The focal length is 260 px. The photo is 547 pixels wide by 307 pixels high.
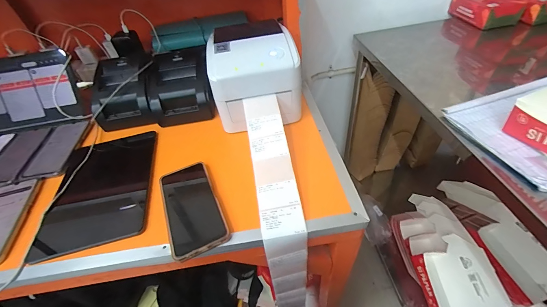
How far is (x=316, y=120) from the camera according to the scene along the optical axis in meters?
0.538

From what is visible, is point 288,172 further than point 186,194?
No

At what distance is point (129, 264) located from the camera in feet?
1.189

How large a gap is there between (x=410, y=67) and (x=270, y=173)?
51.2cm

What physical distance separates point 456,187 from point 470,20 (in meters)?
0.639

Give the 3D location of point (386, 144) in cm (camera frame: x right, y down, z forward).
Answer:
(51.7, -4.2, 116.7)

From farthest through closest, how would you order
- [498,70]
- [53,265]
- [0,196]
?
[498,70] > [0,196] > [53,265]

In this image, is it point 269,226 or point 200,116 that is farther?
point 200,116

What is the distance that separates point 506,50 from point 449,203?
0.618 m

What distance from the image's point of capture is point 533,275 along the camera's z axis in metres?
0.834

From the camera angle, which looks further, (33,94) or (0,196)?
(33,94)

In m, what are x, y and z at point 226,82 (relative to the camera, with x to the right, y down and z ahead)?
(-0.084, -0.127, 0.451)

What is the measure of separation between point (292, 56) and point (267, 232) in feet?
1.004

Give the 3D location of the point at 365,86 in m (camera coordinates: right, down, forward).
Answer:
(0.336, -0.246, 0.926)

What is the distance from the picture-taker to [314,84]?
1.007m

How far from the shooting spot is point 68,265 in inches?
14.40

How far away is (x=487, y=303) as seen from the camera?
81.2 cm

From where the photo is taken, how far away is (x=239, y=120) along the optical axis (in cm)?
51.1

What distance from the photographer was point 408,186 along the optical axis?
1360mm

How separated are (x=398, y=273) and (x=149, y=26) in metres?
1.224

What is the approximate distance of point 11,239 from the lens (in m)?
0.393

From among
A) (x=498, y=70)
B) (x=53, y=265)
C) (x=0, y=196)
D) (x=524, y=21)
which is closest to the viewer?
(x=53, y=265)

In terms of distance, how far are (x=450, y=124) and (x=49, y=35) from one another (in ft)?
3.303
